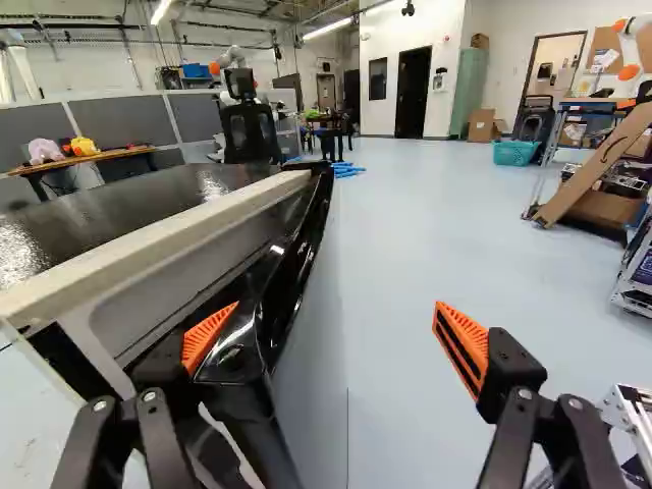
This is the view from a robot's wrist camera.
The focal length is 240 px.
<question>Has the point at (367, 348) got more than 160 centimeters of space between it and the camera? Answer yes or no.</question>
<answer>No.</answer>
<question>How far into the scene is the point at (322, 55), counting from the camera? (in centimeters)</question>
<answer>That's 726.1 centimeters.</answer>
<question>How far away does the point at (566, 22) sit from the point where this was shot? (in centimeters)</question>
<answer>The depth is 411.3 centimeters.</answer>
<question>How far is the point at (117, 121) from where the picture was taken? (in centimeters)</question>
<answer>Close to 217.4 centimeters.</answer>
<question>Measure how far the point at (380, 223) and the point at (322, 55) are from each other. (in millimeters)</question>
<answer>Close to 7742 millimeters.</answer>
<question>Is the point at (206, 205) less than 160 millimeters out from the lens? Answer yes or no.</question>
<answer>No.</answer>
